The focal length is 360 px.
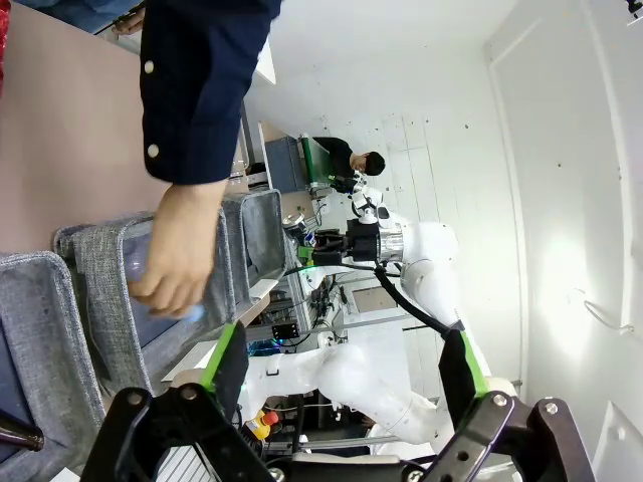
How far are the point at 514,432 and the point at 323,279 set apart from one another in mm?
2185

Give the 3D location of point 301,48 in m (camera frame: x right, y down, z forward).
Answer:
(-0.145, -1.475, 2.446)

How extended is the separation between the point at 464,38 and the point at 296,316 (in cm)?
228.8

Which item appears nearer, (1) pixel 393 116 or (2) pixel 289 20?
(2) pixel 289 20

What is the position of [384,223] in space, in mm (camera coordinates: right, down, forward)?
(132, -48, 757)

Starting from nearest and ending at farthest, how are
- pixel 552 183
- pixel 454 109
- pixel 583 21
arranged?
1. pixel 583 21
2. pixel 552 183
3. pixel 454 109

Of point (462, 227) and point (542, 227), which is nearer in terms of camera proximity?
point (542, 227)

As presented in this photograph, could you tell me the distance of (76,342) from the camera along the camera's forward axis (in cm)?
26.9

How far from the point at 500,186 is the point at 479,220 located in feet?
1.039

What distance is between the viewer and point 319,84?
269.5 cm

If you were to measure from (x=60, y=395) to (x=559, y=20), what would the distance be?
7.726ft

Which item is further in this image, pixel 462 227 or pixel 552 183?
pixel 462 227

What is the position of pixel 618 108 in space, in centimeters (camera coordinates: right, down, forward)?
(138.0, -63.9, 119.5)

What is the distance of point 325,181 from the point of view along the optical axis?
2.100 m

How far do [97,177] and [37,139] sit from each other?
0.120m

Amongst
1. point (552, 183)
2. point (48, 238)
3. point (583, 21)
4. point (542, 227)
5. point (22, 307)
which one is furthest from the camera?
point (542, 227)

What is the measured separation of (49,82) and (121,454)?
19.14 inches

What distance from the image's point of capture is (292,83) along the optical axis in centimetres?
274.1

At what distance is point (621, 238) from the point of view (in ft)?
4.538

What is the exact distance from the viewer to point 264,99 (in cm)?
282.3

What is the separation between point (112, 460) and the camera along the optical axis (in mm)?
70

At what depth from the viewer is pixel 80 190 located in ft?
1.336

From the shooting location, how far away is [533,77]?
1.855m
